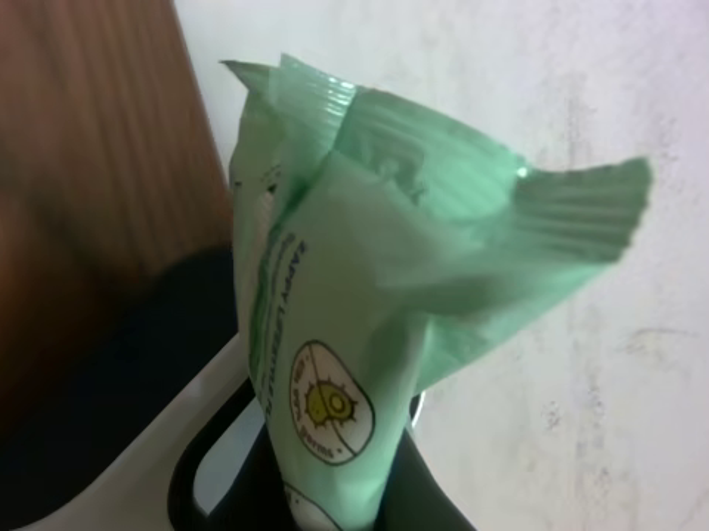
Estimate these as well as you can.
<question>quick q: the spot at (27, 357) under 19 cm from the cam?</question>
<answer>Yes</answer>
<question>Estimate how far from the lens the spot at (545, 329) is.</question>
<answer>It's 17.8 cm away.</answer>
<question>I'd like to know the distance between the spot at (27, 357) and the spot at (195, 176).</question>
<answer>Around 9.4 cm.</answer>
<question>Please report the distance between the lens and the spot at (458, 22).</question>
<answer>It's about 15.1 cm away.</answer>
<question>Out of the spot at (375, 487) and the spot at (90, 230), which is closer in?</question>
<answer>It looks like the spot at (375, 487) is nearer.</answer>
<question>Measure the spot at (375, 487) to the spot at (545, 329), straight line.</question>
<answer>That's roughly 13.4 cm.</answer>
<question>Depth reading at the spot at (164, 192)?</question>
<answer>Close to 18.0 cm.</answer>
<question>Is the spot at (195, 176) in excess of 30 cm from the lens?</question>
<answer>No</answer>
